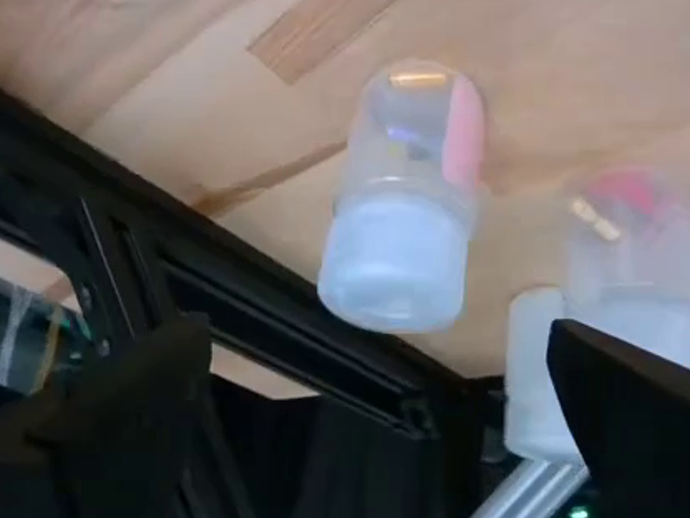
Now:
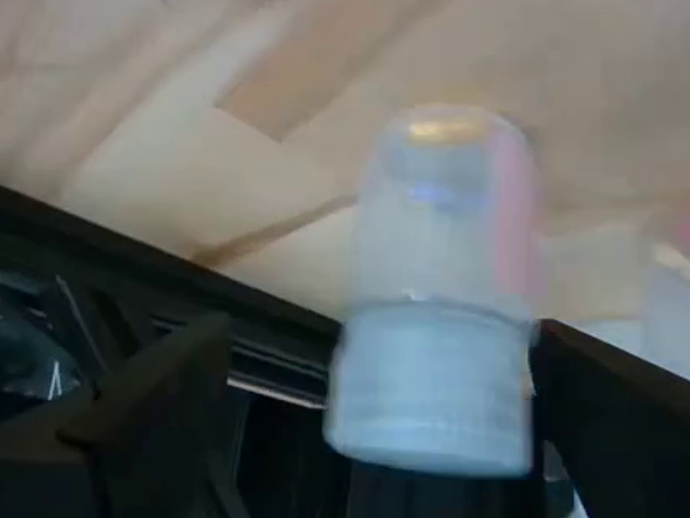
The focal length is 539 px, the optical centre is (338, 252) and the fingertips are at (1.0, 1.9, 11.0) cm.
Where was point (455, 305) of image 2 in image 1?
[421, 195]
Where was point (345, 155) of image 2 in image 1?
[341, 103]
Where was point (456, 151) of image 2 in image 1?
[426, 95]
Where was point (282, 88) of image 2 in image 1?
[302, 37]
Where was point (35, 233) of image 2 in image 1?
[65, 159]
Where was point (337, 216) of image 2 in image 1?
[325, 166]
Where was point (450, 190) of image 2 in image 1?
[418, 129]
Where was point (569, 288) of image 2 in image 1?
[508, 250]
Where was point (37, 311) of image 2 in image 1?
[62, 230]
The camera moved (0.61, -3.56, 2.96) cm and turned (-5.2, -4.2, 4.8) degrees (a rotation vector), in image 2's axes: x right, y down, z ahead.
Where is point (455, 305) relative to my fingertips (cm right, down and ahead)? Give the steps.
Match in image 1: (421, 195)
Lens distortion: small
Corrected for the turn = (421, 195) rotated by (5.2, 4.2, -4.8) degrees = (456, 135)
Shift in y = 135 - 305 = -170 px
Pixels from centre = 135 - 252 = -117 px
Depth = (focal length * move down - pixels from centre * move ahead) / shift = (539 * (-3.56) - (-117) * 2.96) / (-170) = (-1918.84 - (-346.32)) / (-170) = -1572.52 / (-170) = 9.3 cm
Right of the camera = (x - centre x) * depth / focal length = (455 - 338) * 9.3 / 539 = 2.0 cm
Down from the camera = (y - centre y) * depth / focal length = (305 - 252) * 9.3 / 539 = 0.9 cm
Offset = (right, down, depth) - fingertips = (2.0, 0.9, 9.3) - (1.0, 1.9, 11.0) = (1.0, -1.0, -1.7) cm
Between the fingers? maybe
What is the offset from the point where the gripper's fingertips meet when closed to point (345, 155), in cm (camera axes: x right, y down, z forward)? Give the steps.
Match in image 1: (341, 103)
Lens distortion: small
Corrected for the turn = (341, 103) rotated by (5.2, 4.2, -4.8) degrees = (366, 47)
Shift in y = 47 - 155 = -108 px
Pixels from centre = 47 - 252 = -205 px
Depth = (focal length * move down - pixels from centre * move ahead) / shift = (539 * (-3.56) - (-205) * 2.96) / (-108) = (-1918.84 - (-606.8)) / (-108) = -1312.04 / (-108) = 12.1 cm
Right of the camera = (x - centre x) * depth / focal length = (345 - 338) * 12.1 / 539 = 0.2 cm
Down from the camera = (y - centre y) * depth / focal length = (155 - 252) * 12.1 / 539 = -2.2 cm
Offset = (right, down, depth) - fingertips = (0.2, -2.2, 12.1) - (1.0, 1.9, 11.0) = (-0.8, -4.1, 1.1) cm
Between the fingers? no
